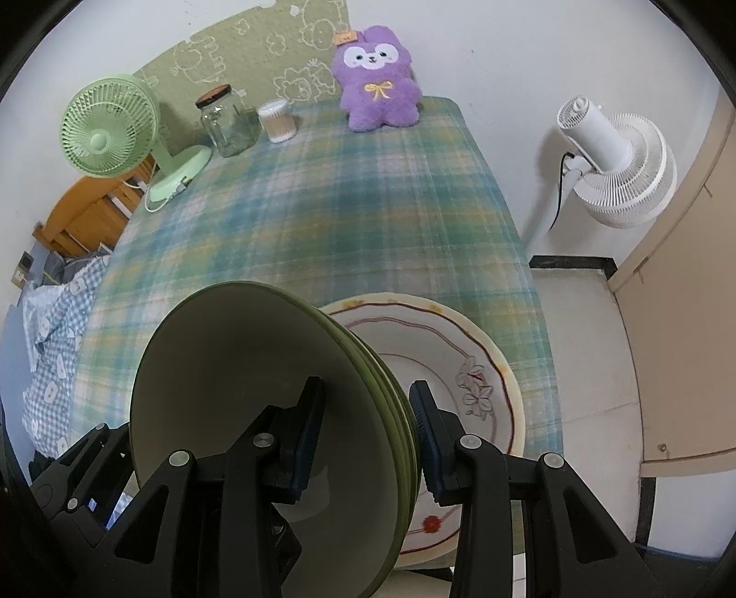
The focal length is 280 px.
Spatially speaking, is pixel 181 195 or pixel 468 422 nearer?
pixel 468 422

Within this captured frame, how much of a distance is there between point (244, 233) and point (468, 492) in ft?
1.197

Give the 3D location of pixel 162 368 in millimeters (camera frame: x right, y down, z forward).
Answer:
(-94, 25, 105)

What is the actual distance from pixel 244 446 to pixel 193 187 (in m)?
0.536

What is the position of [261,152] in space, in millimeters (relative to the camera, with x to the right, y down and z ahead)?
(-191, -295, 428)

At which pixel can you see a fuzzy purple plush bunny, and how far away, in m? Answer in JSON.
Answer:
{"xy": [377, 80], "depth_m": 0.332}

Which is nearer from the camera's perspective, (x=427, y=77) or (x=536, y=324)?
(x=536, y=324)

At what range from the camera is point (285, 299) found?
9.1 cm

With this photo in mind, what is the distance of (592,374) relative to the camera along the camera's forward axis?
2.722 feet

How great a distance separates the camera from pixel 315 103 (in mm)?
467

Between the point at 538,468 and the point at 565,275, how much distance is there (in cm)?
126.5

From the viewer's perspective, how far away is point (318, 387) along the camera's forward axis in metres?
0.107

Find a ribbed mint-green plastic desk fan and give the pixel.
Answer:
(110, 134)

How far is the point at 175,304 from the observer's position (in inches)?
12.12

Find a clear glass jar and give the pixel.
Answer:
[228, 123]

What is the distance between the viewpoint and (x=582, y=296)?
95.6 cm

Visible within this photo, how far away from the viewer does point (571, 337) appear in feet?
2.966

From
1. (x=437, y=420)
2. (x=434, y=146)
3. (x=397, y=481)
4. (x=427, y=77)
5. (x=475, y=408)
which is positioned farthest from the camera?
(x=427, y=77)

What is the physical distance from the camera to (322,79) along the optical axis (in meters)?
0.420

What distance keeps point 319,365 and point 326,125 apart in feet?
1.607
